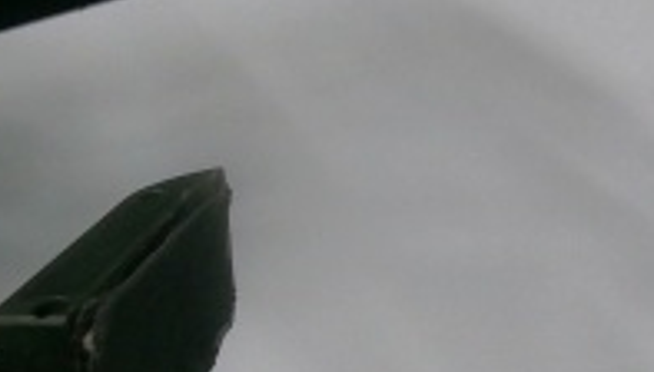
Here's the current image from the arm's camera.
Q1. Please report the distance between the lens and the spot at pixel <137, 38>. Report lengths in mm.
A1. 485 millimetres

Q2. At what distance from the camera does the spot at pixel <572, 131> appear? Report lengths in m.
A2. 0.347 metres

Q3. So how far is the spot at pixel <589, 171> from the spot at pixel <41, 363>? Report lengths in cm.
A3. 29.7 centimetres

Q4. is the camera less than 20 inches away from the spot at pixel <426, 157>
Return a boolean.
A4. True

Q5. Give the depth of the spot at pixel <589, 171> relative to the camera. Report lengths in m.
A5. 0.324 metres

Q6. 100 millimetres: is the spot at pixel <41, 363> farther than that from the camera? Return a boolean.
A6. False

